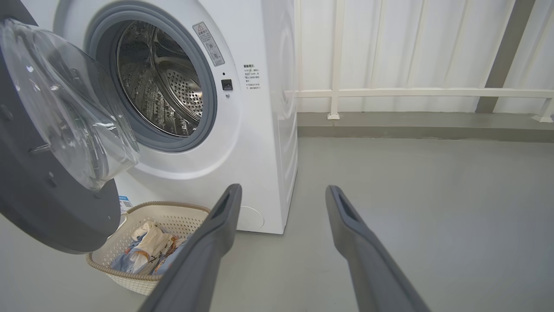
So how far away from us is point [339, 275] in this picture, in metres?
Around 0.517 m.
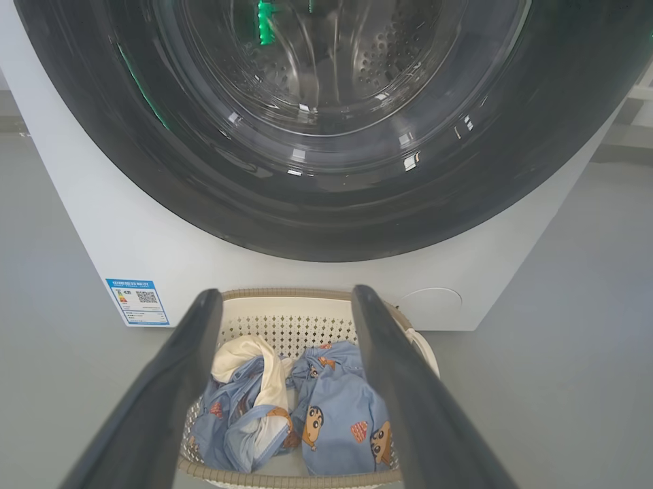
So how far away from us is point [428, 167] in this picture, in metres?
Around 0.346 m.
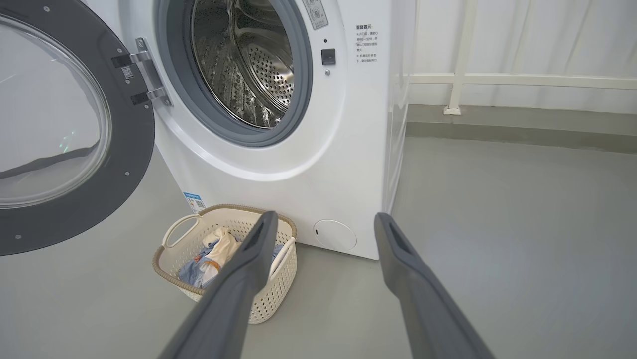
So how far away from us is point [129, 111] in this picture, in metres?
Around 0.473 m.
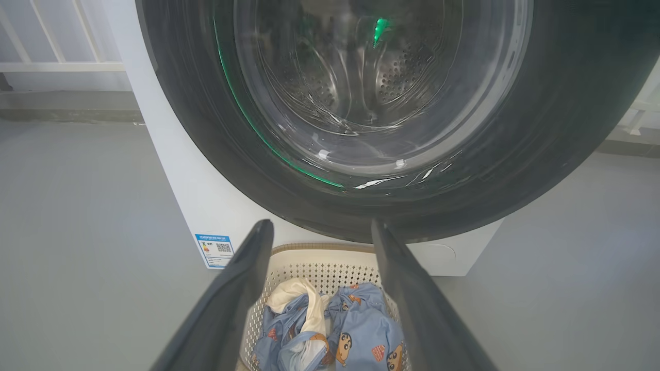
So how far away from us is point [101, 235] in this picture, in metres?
Around 0.625 m.
